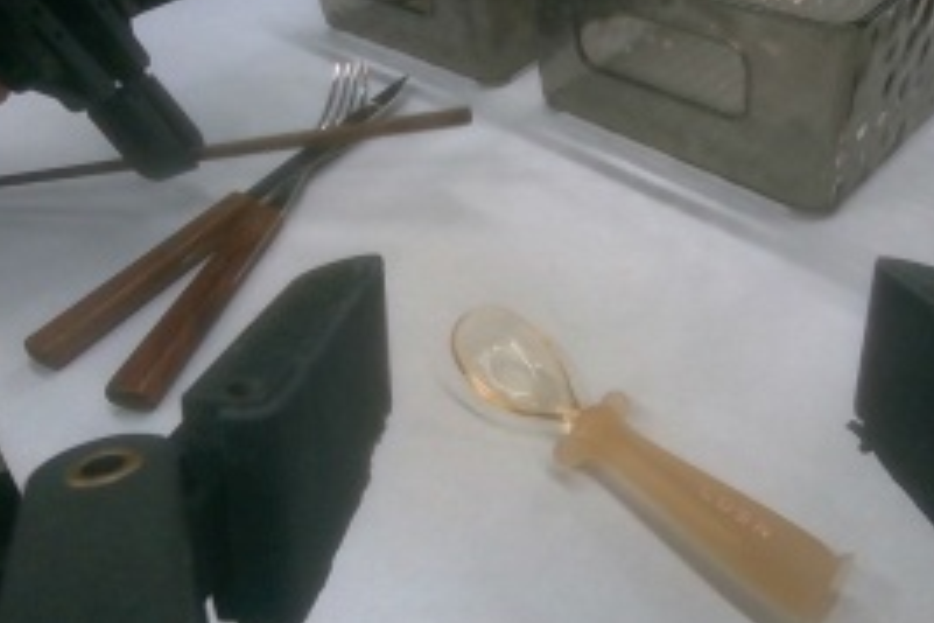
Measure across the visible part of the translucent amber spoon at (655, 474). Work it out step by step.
Real span ≈ 14.2 cm
Edge pixels: (458, 321), (828, 610)
Apparent span = √((828 − 458)² + (610 − 321)²) = 469 px
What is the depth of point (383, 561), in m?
0.201
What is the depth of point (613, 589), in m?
0.189
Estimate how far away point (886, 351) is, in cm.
10.0
